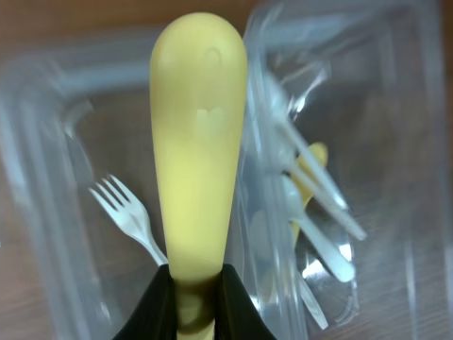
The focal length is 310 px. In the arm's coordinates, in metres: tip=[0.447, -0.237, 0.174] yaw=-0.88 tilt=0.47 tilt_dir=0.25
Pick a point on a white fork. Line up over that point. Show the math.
White fork: pixel (125, 208)
Spot straight below the gripper: (194, 279)
Error right in the picture ~ -0.024 m
Error up in the picture ~ -0.005 m (measured in the arm's xy plane; from this camera angle, the point appears above the landing spot)
Picture right, in the arm's axes = (cos(yaw), sin(yaw)) = (cos(-0.88), sin(-0.88)) = (0.637, -0.771)
Picture up, in the arm's axes = (-sin(yaw), cos(yaw)) = (0.771, 0.637)
Move = error right * picture right + error up * picture up = -0.024 * (0.637, -0.771) + (-0.005) * (0.771, 0.637) = (-0.019, 0.015) m
Target = tip + move = (0.447, -0.237) + (-0.019, 0.015) = (0.428, -0.222) m
Distance to move = sqrt((-0.019)**2 + 0.015**2) = 0.024 m
Lined up before the move (within 0.02 m)? 0.024 >= 0.02, so no
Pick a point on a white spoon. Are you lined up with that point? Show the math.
White spoon: pixel (341, 267)
Spot straight below the gripper: (194, 279)
Error right in the picture ~ 0.193 m
Error up in the picture ~ -0.071 m (measured in the arm's xy plane; from this camera angle, the point appears above the landing spot)
Picture right, in the arm's axes = (cos(yaw), sin(yaw)) = (cos(-0.88), sin(-0.88)) = (0.637, -0.771)
Picture up, in the arm's axes = (-sin(yaw), cos(yaw)) = (0.771, 0.637)
Move = error right * picture right + error up * picture up = 0.193 * (0.637, -0.771) + (-0.071) * (0.771, 0.637) = (0.068, -0.194) m
Target = tip + move = (0.447, -0.237) + (0.068, -0.194) = (0.515, -0.431) m
Distance to move = sqrt(0.068**2 + (-0.194)**2) = 0.206 m
Lined up (within 0.02 m)? 0.206 >= 0.02, so no
